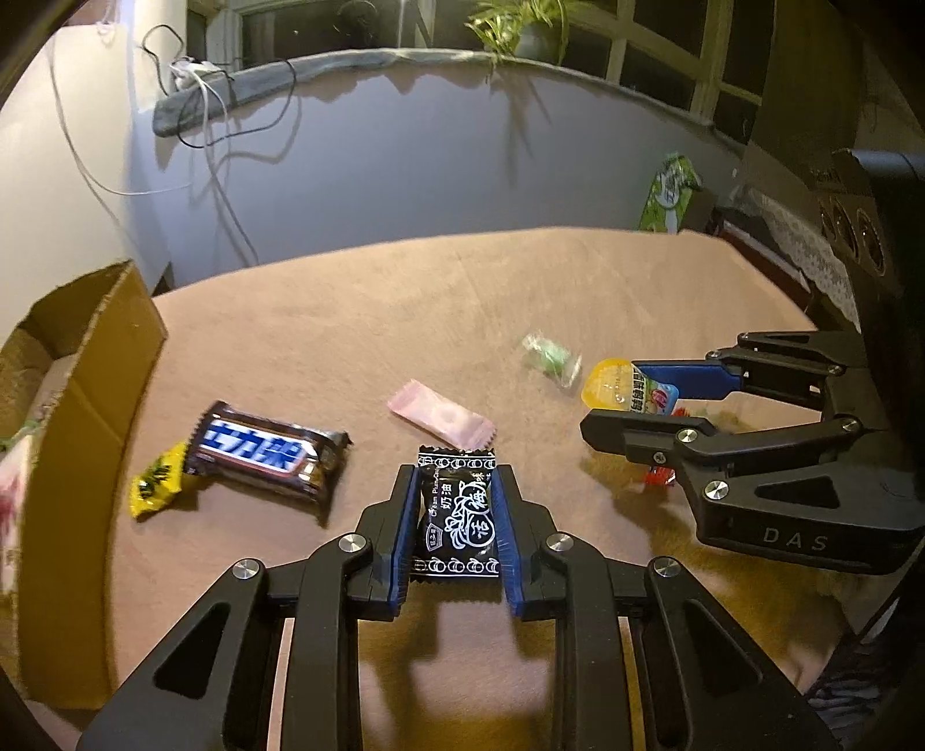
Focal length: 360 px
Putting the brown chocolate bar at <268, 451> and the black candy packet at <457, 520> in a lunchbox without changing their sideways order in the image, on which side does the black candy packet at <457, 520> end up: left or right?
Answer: right
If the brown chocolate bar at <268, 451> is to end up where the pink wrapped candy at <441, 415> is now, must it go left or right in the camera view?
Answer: right
